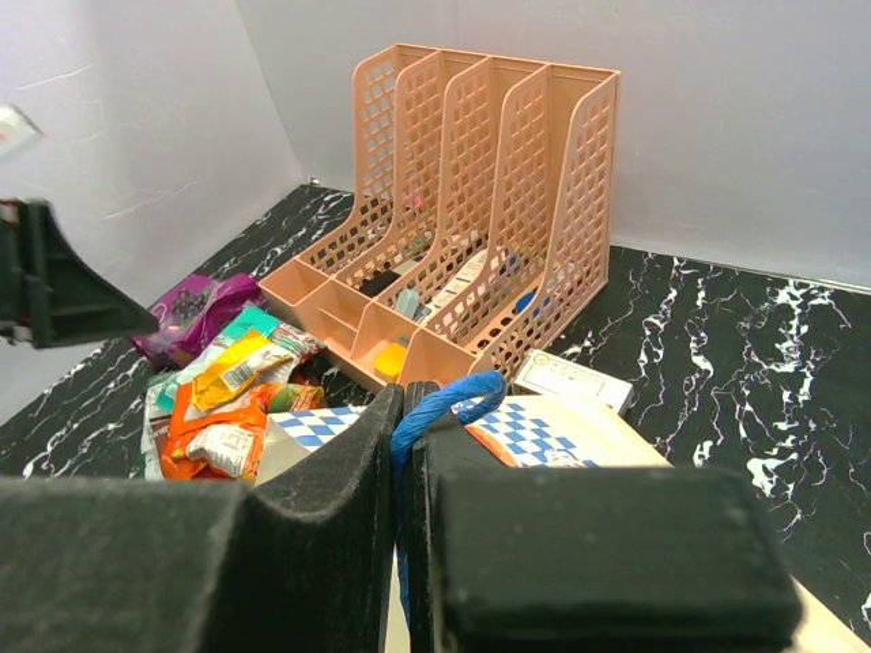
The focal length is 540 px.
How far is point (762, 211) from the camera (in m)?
0.648
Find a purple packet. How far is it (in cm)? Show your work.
Location: (200, 305)
Edge pixels: (144, 354), (245, 275)
Apparent size = sqrt((245 - 144)**2 + (354 - 275)**2) = 128 px
Physical size ~ 16.5 cm
Distance = focal length * physical size / apparent size = 540 * 16.5 / 128 = 69.6 cm
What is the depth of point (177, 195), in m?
0.873
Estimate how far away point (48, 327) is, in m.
0.351
